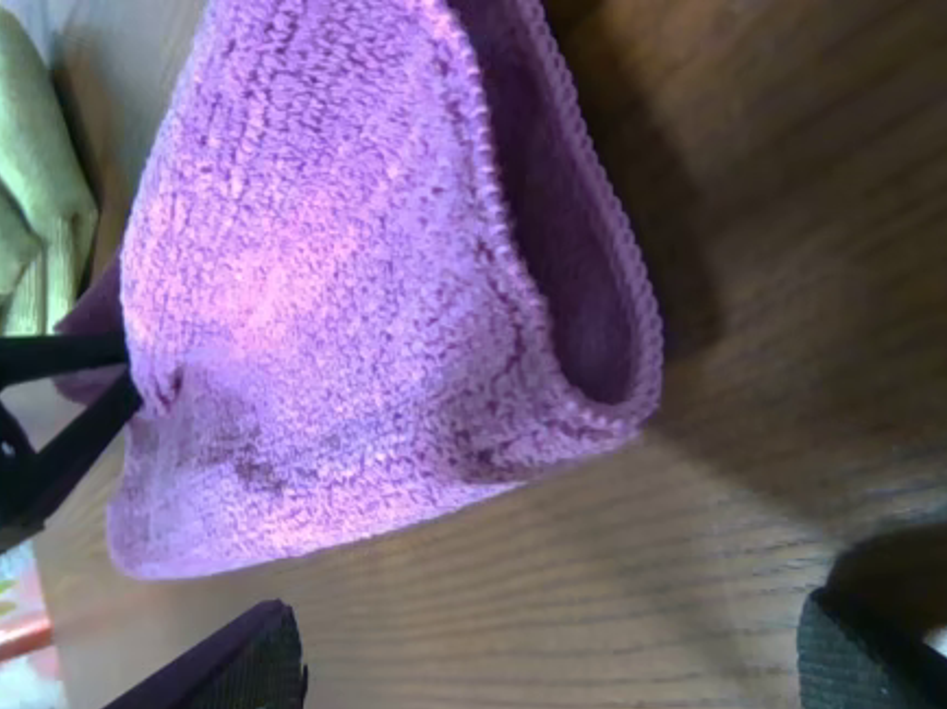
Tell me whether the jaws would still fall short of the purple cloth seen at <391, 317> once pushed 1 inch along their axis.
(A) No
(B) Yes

B

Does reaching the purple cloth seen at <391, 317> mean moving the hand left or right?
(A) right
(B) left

B

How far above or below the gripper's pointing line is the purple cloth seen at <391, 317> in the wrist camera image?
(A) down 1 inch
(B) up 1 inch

B

